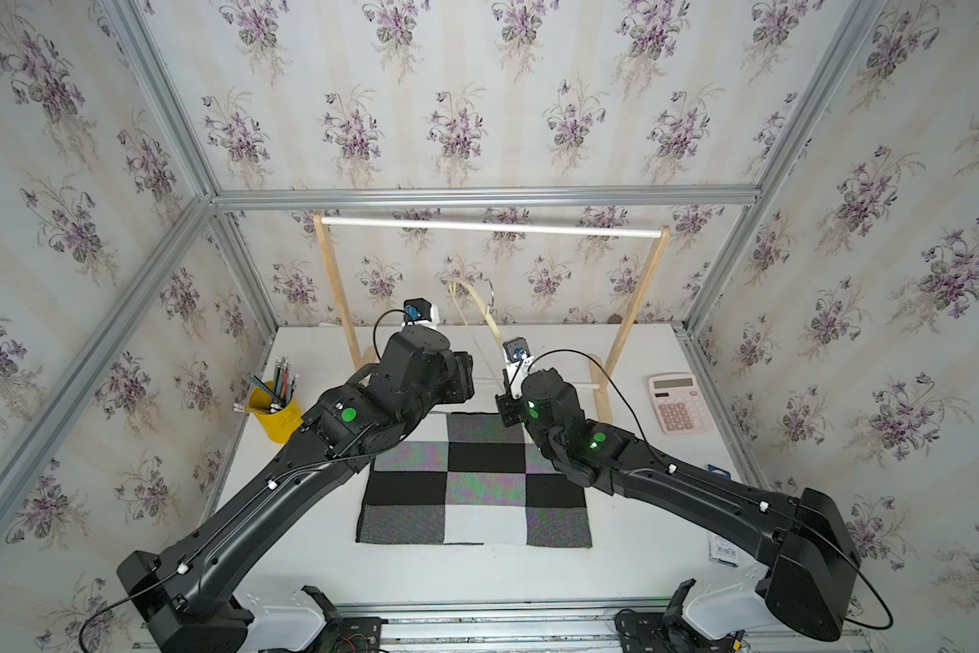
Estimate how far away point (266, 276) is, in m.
1.15
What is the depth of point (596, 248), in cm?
110.8
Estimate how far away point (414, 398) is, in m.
0.50
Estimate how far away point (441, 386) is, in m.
0.58
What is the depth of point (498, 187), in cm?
98.2
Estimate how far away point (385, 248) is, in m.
1.11
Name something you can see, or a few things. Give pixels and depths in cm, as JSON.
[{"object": "coloured pencils bunch", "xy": [278, 397], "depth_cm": 95.7}]
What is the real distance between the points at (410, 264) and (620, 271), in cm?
54.7
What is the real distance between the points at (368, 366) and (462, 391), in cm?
14.5
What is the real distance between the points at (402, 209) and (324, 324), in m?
0.42
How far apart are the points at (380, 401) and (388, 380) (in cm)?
2.8
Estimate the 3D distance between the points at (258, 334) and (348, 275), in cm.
31.1
